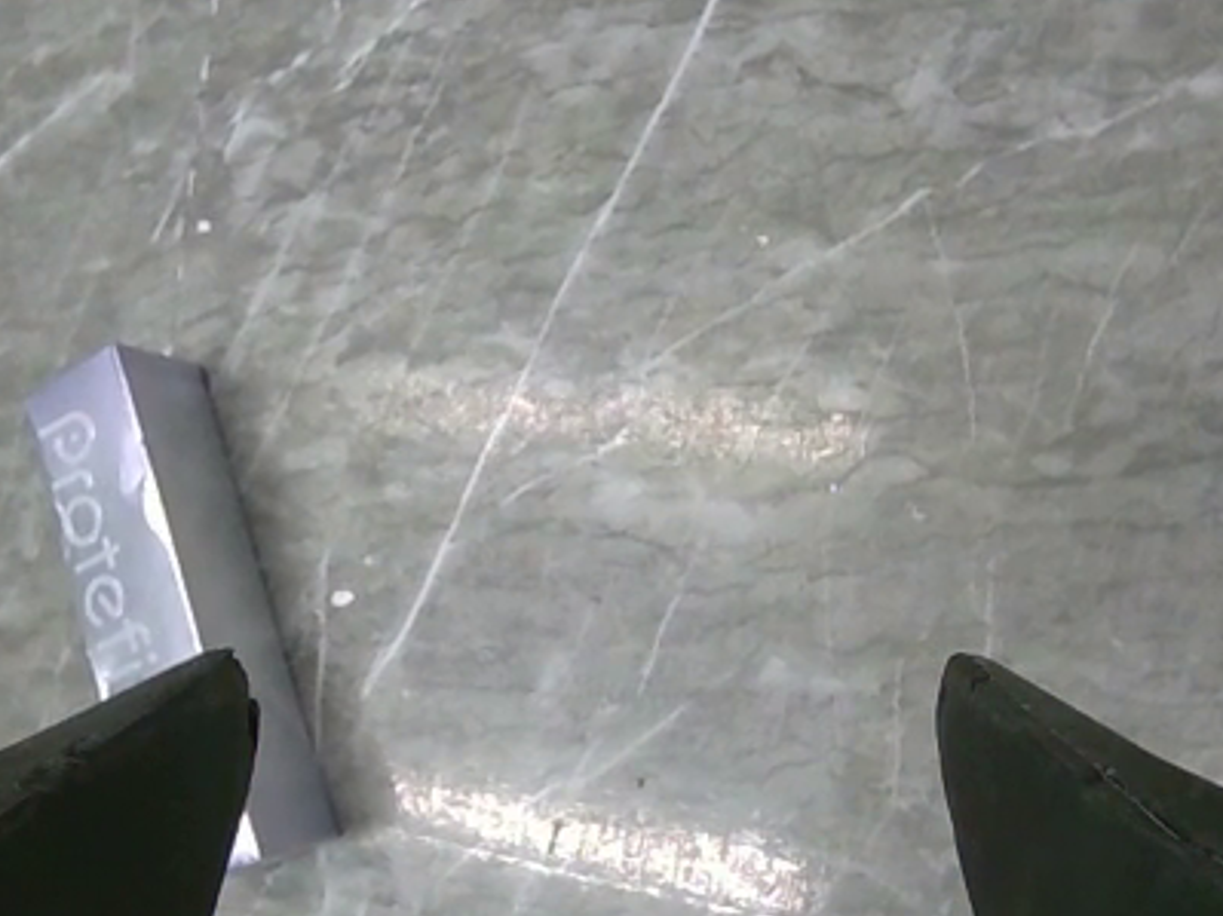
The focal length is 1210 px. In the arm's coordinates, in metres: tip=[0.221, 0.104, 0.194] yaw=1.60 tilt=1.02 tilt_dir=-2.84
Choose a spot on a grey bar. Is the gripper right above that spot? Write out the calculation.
Grey bar: at (163, 565)
Where the gripper would land: (897, 661)
Gap right in the picture ≈ -0.212 m
Gap up in the picture ≈ 0.027 m
Picture right, in the arm's axes = (cos(yaw), sin(yaw)) = (cos(1.60), sin(1.60)) = (-0.029, 1.000)
Picture up, in the arm's axes = (-sin(yaw), cos(yaw)) = (-1.000, -0.029)
Move = gap right × picture right + gap up × picture up = -0.212 × (-0.029, 1.000) + 0.027 × (-1.000, -0.029) = (-0.021, -0.213) m
New position = tip + move = (0.221, 0.104) + (-0.021, -0.213) = (0.200, -0.109) m
Distance to move = √((-0.021)² + (-0.213)²) = 0.214 m
Lined up (within 0.02 m)? 0.214 ≥ 0.02, so no
